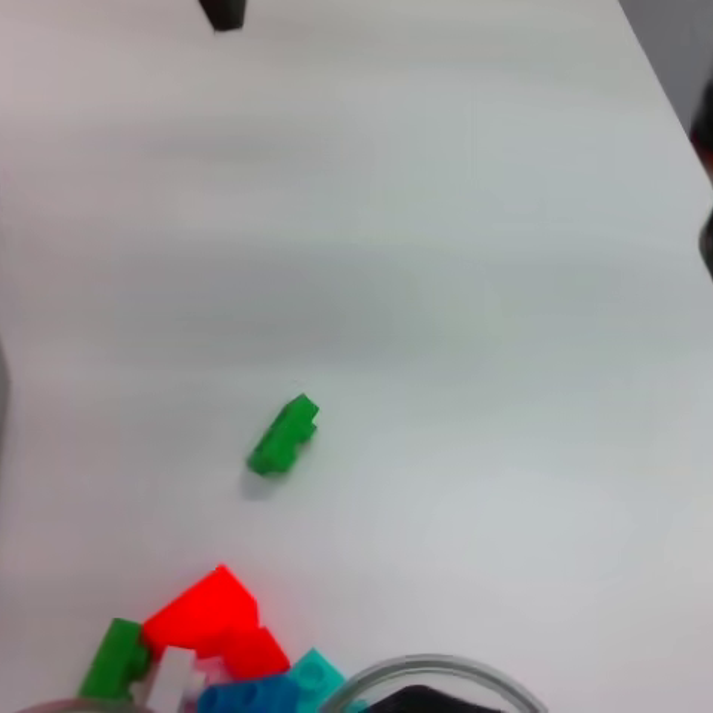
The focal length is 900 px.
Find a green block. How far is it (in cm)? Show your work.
Location: (124, 657)
Edge pixels: (95, 654), (142, 677)
Span in the image = sqrt((142 - 95)^2 + (677 - 654)^2) = 52 px
True span: about 1.7 cm
Distance = focal length * true span / span in the image = 900 * 1.7 / 52 = 29.4 cm
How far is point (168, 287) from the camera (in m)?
0.406
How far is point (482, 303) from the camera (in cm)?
41.1
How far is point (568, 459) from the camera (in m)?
0.353
